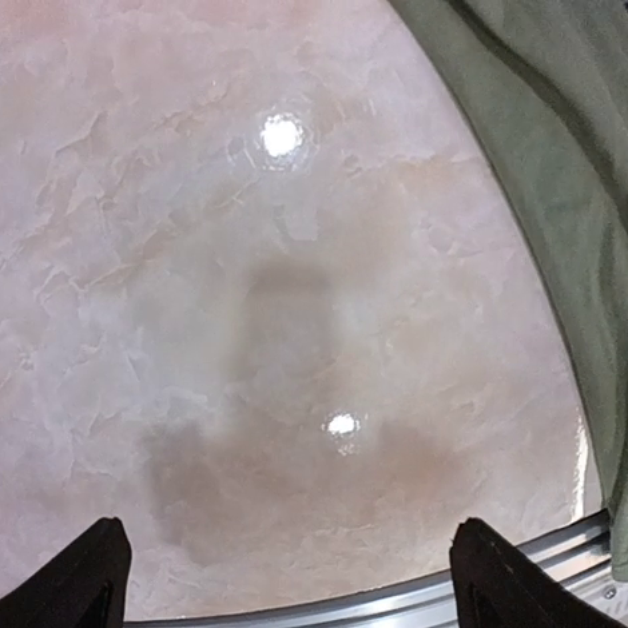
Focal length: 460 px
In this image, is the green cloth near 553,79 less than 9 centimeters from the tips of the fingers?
no

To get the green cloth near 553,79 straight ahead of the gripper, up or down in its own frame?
up

